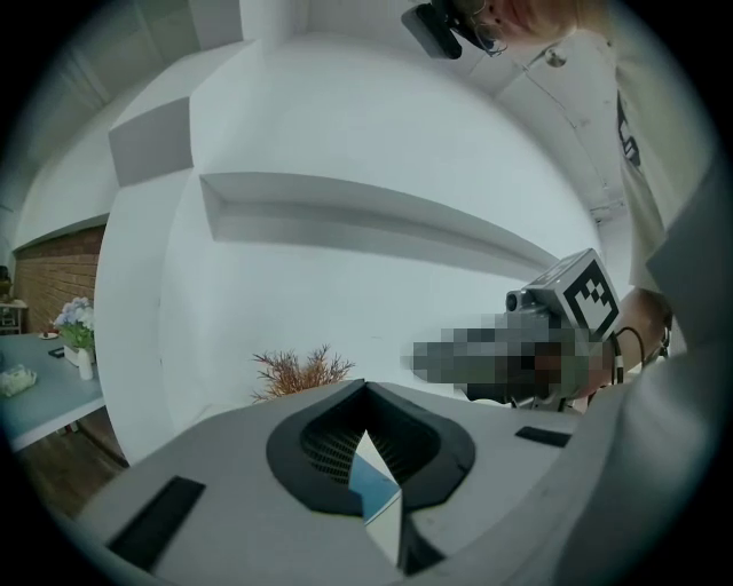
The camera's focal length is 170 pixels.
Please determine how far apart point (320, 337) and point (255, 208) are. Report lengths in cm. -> 48.6
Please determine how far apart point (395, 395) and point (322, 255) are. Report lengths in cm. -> 52.5
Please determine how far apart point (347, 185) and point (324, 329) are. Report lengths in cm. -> 43.6
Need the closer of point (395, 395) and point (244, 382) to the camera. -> point (395, 395)
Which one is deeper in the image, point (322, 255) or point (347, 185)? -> point (322, 255)
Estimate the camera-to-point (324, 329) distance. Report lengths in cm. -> 53.7
